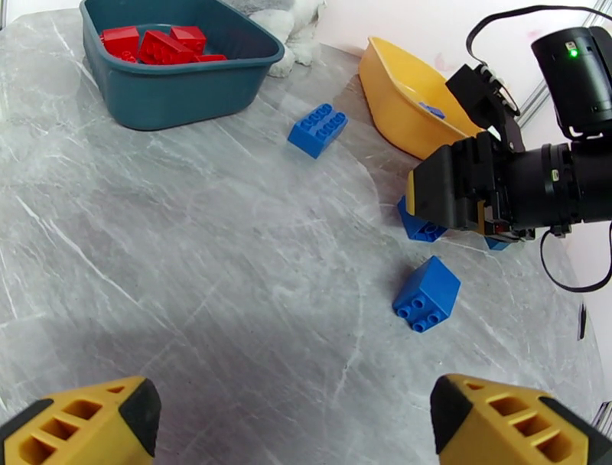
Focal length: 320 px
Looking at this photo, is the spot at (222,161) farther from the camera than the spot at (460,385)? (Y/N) Y
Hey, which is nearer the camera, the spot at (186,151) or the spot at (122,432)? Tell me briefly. the spot at (122,432)
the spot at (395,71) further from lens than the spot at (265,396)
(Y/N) Y
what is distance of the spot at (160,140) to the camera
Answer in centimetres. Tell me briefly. About 22.2 cm from the camera.
